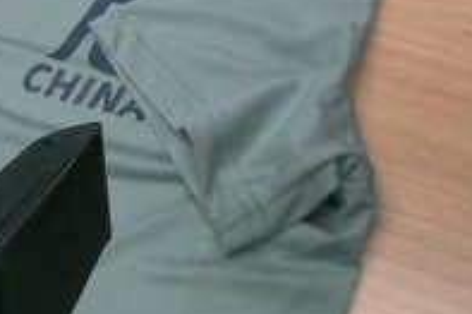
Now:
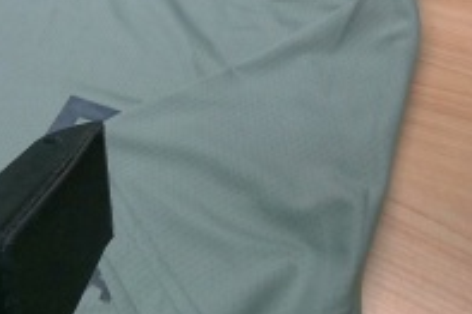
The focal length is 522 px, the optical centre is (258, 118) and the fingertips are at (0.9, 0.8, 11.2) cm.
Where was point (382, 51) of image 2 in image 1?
out of view
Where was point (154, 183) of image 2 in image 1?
[177, 37]
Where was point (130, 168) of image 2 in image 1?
[156, 30]
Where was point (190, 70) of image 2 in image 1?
out of view
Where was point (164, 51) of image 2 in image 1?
out of view
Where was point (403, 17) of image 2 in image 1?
out of view
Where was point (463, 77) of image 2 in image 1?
out of view
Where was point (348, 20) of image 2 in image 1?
out of view
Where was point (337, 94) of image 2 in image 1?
out of view
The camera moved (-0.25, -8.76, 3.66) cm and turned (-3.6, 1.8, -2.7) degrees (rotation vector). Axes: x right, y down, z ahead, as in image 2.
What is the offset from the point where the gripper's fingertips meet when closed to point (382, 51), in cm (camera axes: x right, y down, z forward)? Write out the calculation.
Same point in image 1: out of view, so can't triangulate
Depth by eye: about 24.4 cm
Right of the camera = (x - centre x) * depth / focal length = (382 - 258) * 24.4 / 522 = 5.8 cm
Down from the camera = (y - centre y) * depth / focal length = (51 - 118) * 24.4 / 522 = -3.1 cm
From the fingertips = (right, down, depth) - fingertips = (5.8, -3.1, 24.4) - (0.9, 0.8, 11.2) = (4.9, -3.9, 13.2) cm
Would the fingertips close on that exact spot? no
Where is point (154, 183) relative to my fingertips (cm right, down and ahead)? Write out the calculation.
Same point in image 1: (177, 37)
Lens distortion: small
With the camera's turn undone = (177, 37) rotated by (3.6, -1.8, 2.7) degrees = (164, -2)
Parallax in y = -2 - 183 = -185 px
Pixels from centre = -2 - 118 = -120 px
Depth = (focal length * move down - pixels from centre * move ahead) / parallax = (522 * (-8.76) - (-120) * 3.66) / (-185) = (-4572.72 - (-439.2)) / (-185) = -4133.52 / (-185) = 22.3 cm
Right of the camera = (x - centre x) * depth / focal length = (154 - 258) * 22.3 / 522 = -4.4 cm
Down from the camera = (y - centre y) * depth / focal length = (183 - 118) * 22.3 / 522 = 2.8 cm
From the fingertips = (right, down, depth) - fingertips = (-4.4, 2.8, 22.3) - (0.9, 0.8, 11.2) = (-5.3, 2.0, 11.1) cm
Would the fingertips close on that exact spot? no
